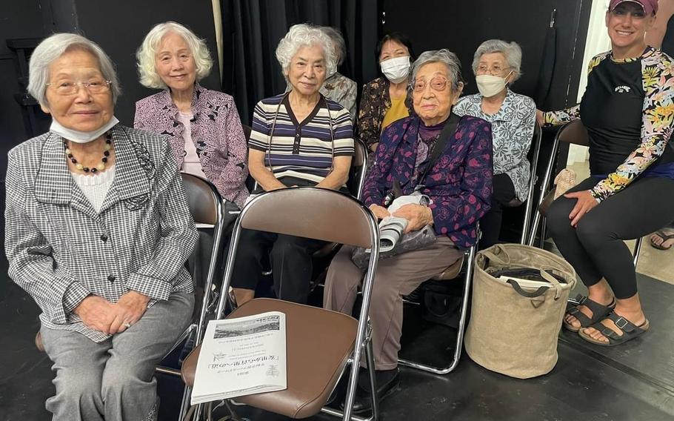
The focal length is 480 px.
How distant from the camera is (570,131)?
2756 mm

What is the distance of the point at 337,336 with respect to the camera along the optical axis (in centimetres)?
161

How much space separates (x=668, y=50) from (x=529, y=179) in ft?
3.64

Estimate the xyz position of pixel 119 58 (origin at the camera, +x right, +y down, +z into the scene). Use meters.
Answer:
(-1.24, -0.87, 2.77)

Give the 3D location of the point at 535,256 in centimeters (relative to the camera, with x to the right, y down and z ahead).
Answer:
(97, 22, 238)

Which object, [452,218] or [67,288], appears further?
[452,218]

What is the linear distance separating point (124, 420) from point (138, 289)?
399 millimetres

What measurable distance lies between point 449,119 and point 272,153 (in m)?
0.90

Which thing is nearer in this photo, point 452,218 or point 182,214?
point 182,214

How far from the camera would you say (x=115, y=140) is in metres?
1.66

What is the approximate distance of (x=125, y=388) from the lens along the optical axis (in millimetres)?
1441

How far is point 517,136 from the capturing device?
2766mm

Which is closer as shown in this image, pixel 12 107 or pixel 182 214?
pixel 182 214

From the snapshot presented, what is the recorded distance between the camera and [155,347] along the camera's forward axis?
1552mm

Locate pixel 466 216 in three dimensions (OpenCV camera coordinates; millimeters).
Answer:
(561, 24, 2086)

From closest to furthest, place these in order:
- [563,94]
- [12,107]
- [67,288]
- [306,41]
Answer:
[67,288]
[306,41]
[563,94]
[12,107]

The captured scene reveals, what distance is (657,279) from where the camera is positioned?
307 centimetres

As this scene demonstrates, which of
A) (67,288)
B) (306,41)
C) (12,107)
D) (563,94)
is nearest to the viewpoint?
(67,288)

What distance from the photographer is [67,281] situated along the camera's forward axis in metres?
1.55

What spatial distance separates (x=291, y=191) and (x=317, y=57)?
3.05ft

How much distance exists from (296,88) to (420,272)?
1.13 meters

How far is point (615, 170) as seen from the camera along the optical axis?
244cm

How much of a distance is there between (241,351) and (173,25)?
64.5 inches
